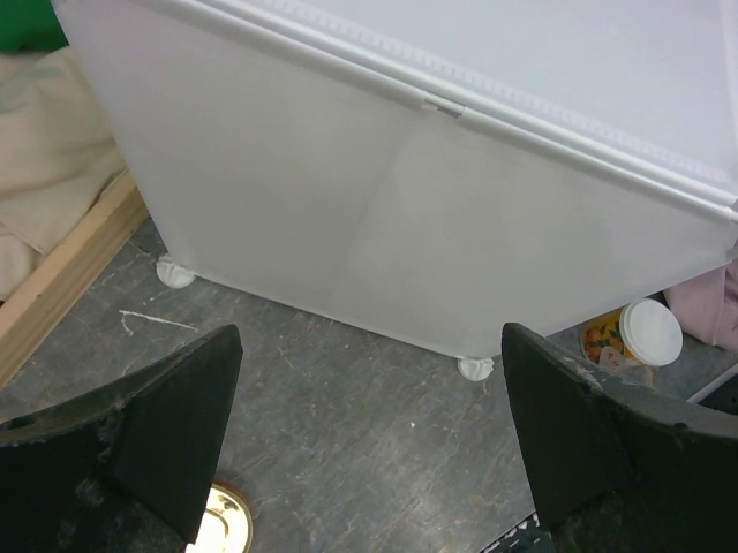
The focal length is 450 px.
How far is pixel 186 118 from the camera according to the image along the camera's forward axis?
0.674ft

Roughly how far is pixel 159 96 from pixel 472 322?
10.11 inches

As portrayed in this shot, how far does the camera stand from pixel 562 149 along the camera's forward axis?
0.169 metres

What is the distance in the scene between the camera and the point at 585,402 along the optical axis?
0.084m

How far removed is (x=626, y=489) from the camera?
0.069 m

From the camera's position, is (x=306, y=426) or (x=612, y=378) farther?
(x=306, y=426)

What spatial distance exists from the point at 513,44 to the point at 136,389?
0.179m

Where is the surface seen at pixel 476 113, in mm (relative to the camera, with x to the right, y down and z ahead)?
(37, -59, 164)

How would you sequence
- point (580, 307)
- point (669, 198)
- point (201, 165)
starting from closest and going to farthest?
point (669, 198) → point (201, 165) → point (580, 307)

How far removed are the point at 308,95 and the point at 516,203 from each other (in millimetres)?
101

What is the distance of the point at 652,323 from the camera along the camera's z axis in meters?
0.436

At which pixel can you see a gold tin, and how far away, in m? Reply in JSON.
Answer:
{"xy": [220, 524], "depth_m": 0.341}

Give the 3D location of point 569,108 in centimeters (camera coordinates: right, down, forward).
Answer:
(7.4, -6.4, 17.2)

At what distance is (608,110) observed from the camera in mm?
178

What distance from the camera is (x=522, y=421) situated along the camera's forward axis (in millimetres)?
123

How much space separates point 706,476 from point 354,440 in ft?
1.251

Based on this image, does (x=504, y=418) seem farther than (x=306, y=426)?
Yes

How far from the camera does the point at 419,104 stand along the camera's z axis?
166 millimetres
